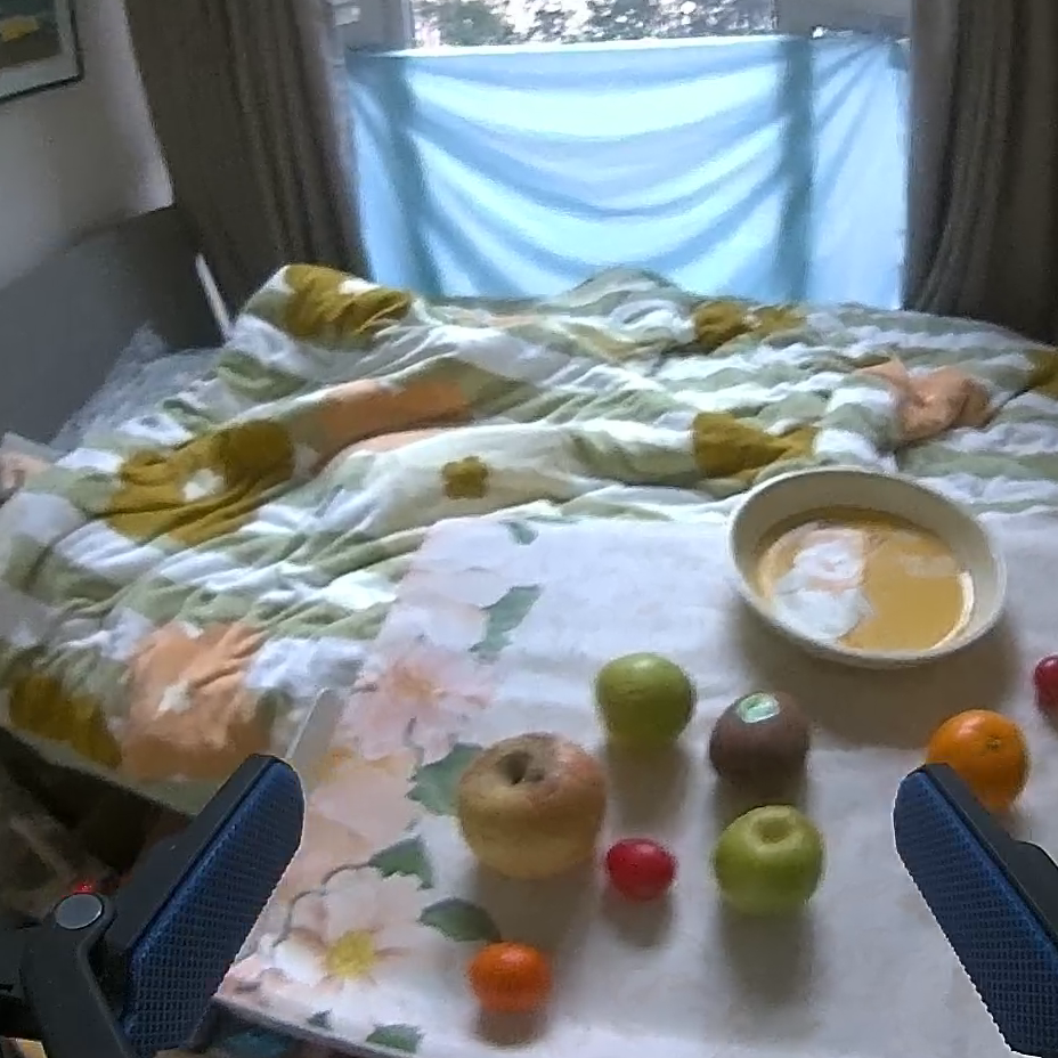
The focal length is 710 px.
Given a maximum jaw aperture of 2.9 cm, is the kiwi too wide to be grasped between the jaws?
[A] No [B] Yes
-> B
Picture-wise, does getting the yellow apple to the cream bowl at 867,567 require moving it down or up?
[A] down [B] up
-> B
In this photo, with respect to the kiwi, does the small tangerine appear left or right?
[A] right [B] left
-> B
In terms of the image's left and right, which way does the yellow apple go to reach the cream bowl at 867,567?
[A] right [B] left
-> A
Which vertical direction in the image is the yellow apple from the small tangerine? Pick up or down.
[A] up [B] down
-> A
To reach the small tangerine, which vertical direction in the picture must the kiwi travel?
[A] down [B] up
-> A
